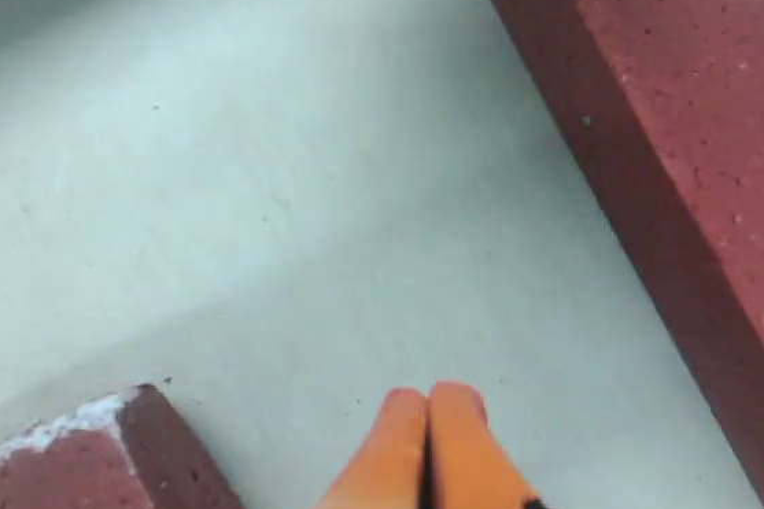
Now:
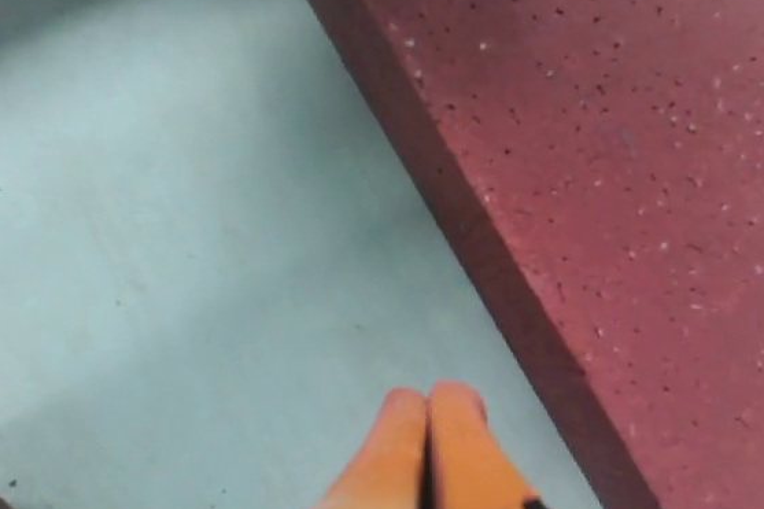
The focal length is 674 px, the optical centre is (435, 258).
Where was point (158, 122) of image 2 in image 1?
[302, 45]
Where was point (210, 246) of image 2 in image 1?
[349, 168]
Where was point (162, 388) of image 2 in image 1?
[303, 302]
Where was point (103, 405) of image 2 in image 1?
[250, 314]
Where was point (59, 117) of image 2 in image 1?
[211, 38]
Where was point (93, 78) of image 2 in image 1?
[243, 0]
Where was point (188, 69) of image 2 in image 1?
out of view
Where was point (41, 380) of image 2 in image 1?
[195, 287]
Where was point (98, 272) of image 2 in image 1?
[246, 189]
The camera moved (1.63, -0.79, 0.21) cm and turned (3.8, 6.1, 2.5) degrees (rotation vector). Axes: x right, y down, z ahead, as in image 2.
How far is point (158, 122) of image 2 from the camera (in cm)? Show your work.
Match in image 1: (302, 45)
Lens distortion: small
With the camera's turn undone = (302, 45) rotated by (-3.8, -6.1, -2.5) degrees = (220, 96)
Disparity in x = 220 − 158 = 62 px
Pixels from centre = 220 − 435 = -215 px
Depth = (focal length × move right − pixels from centre × move ahead) ÷ disparity = (674 × 1.63 − (-215) × 0.21) ÷ 62 = (1098.62 − (-45.15)) ÷ 62 = 1143.77 ÷ 62 = 18.4 cm
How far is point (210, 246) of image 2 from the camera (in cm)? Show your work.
Match in image 1: (349, 168)
Lens distortion: small
With the camera's turn undone = (349, 168) rotated by (-3.8, -6.1, -2.5) degrees = (273, 217)
Disparity in x = 273 − 210 = 63 px
Pixels from centre = 273 − 435 = -162 px
Depth = (focal length × move right − pixels from centre × move ahead) ÷ disparity = (674 × 1.63 − (-162) × 0.21) ÷ 63 = (1098.62 − (-34.02)) ÷ 63 = 1132.64 ÷ 63 = 18.0 cm
